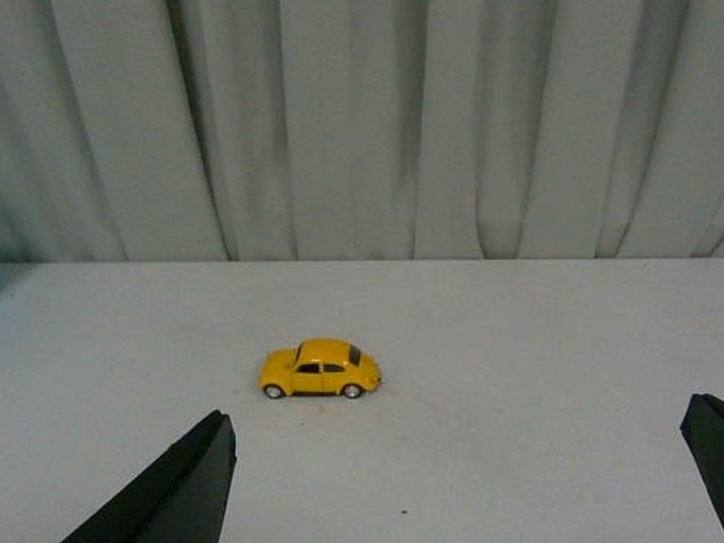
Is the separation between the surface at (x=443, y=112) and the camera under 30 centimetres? no
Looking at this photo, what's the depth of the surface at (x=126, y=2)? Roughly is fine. 53 centimetres
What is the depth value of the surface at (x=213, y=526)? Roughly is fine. 9 centimetres
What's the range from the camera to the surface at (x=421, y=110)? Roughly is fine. 59 centimetres
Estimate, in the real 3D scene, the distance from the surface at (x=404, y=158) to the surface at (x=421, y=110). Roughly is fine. 6 centimetres
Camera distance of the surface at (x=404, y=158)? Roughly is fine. 62 centimetres
